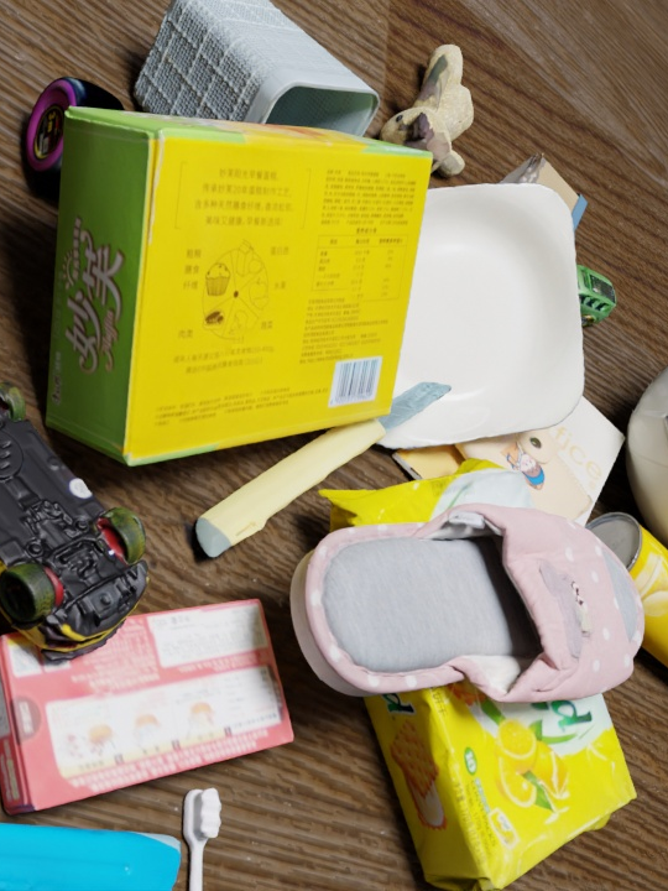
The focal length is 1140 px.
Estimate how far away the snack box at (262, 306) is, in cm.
59.5
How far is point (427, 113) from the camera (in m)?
0.857
